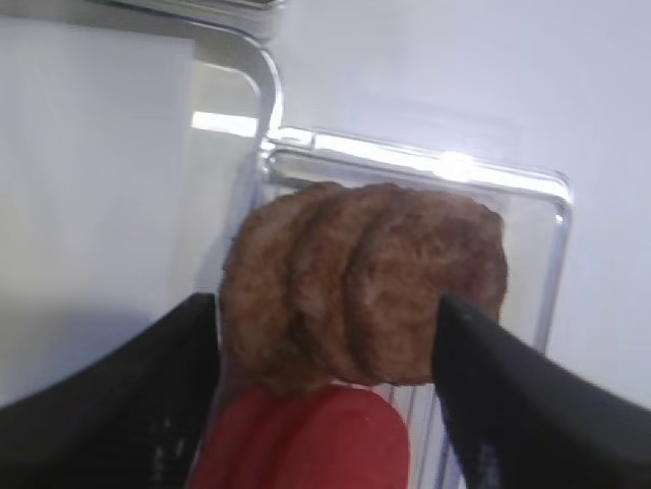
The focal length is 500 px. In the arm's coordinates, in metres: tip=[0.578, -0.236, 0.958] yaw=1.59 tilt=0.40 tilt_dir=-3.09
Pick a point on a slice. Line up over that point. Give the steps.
Slice: pixel (321, 254)
Where the gripper would land: (328, 297)
Gap right in the image ≈ -0.003 m
Gap up in the image ≈ 0.017 m
Image right, in the arm's axes = (cos(yaw), sin(yaw)) = (cos(1.59), sin(1.59)) = (-0.019, 1.000)
Image up, in the arm's axes = (-sin(yaw), cos(yaw)) = (-1.000, -0.019)
Move = gap right × image right + gap up × image up = -0.003 × (-0.019, 1.000) + 0.017 × (-1.000, -0.019) = (-0.017, -0.003) m
Target = tip + move = (0.578, -0.236) + (-0.017, -0.003) = (0.561, -0.239) m
Length of the move = √((-0.017)² + (-0.003)²) = 0.017 m
Lined up to begin with (within 0.02 m)? 0.017 < 0.02, so yes
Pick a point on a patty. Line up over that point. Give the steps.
Patty: pixel (437, 245)
Where the gripper would land: (328, 297)
Gap right in the image ≈ 0.047 m
Gap up in the image ≈ 0.020 m
Image right, in the arm's axes = (cos(yaw), sin(yaw)) = (cos(1.59), sin(1.59)) = (-0.019, 1.000)
Image up, in the arm's axes = (-sin(yaw), cos(yaw)) = (-1.000, -0.019)
Move = gap right × image right + gap up × image up = 0.047 × (-0.019, 1.000) + 0.020 × (-1.000, -0.019) = (-0.021, 0.047) m
Target = tip + move = (0.578, -0.236) + (-0.021, 0.047) = (0.557, -0.189) m
Length of the move = √((-0.021)² + 0.047²) = 0.051 m
Lined up to begin with (within 0.02 m)? 0.051 ≥ 0.02, so no
